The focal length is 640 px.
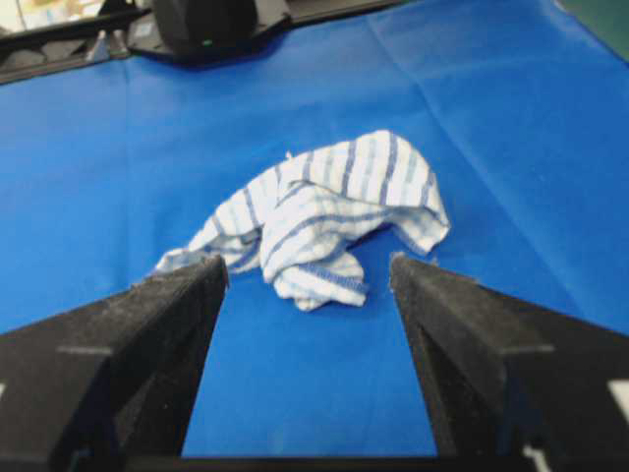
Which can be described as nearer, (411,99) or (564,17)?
(411,99)

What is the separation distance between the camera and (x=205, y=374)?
376mm

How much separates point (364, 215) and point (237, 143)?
206 mm

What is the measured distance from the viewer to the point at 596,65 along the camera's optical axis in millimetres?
607

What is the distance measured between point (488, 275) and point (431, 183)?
2.74 inches

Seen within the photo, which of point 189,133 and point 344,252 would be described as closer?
point 344,252

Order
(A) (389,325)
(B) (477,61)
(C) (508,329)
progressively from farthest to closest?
1. (B) (477,61)
2. (A) (389,325)
3. (C) (508,329)

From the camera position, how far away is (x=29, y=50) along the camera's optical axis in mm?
878

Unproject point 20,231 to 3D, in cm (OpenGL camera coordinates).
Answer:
(-23.7, 1.2, -52.1)

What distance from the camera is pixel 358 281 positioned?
391 millimetres

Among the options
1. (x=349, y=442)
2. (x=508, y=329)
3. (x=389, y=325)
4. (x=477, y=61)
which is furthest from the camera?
(x=477, y=61)

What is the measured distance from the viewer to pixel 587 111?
547 millimetres

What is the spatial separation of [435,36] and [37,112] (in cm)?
44.4

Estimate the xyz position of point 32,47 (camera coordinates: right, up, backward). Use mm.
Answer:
(-387, 277, -889)

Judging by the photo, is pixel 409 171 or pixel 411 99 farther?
pixel 411 99

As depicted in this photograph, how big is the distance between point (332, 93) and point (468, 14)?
22.5 centimetres

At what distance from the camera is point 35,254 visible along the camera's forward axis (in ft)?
1.618

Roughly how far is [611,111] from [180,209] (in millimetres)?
371

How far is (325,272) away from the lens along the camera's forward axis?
1.263 feet

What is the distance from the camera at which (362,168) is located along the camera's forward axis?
420mm

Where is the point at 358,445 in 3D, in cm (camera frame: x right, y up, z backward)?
(2.4, -10.2, -32.5)

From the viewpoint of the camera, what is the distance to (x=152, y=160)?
0.581 meters
